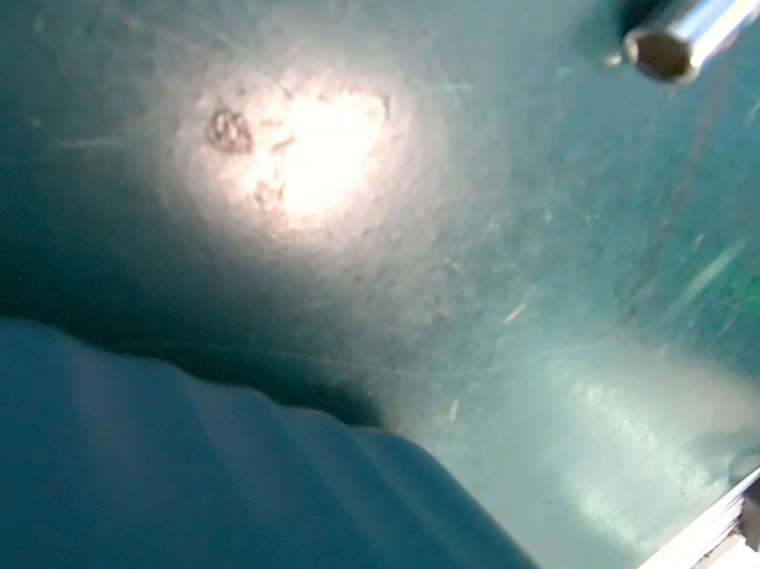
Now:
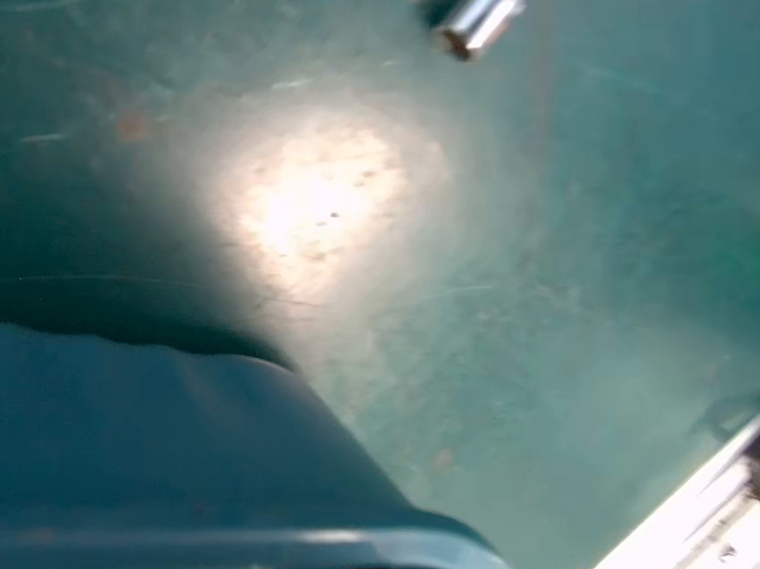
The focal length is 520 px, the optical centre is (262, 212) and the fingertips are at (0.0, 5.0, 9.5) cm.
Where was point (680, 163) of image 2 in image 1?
out of view
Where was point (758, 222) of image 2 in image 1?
out of view
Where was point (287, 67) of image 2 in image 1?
[447, 64]
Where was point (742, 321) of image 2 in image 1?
out of view
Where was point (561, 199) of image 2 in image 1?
[683, 250]
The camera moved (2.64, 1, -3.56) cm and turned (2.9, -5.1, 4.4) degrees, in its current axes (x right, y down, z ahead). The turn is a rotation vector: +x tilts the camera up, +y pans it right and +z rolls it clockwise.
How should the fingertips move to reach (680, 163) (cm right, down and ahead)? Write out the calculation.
Same point in image 1: out of view, so can't triangulate
Depth by eye: about 16.4 cm
Right of the camera = (x - centre x) * depth / focal length = (680 - 262) * 16.4 / 520 = 13.2 cm
Down from the camera = (y - centre y) * depth / focal length = (163 - 212) * 16.4 / 520 = -1.5 cm
From the fingertips = (right, down, depth) - fingertips = (13.2, -1.5, 16.4) - (0.0, 5.0, 9.5) = (13.2, -6.5, 6.9) cm
Would the fingertips close on that exact spot? no
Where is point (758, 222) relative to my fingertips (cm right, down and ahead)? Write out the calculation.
Same point in image 1: out of view, so can't triangulate
Depth by eye: about 19.1 cm
Right of the camera = (x - centre x) * depth / focal length = (758 - 262) * 19.1 / 520 = 18.2 cm
Down from the camera = (y - centre y) * depth / focal length = (222 - 212) * 19.1 / 520 = 0.4 cm
From the fingertips = (right, down, depth) - fingertips = (18.2, 0.4, 19.1) - (0.0, 5.0, 9.5) = (18.2, -4.6, 9.6) cm
Would the fingertips close on that exact spot? no
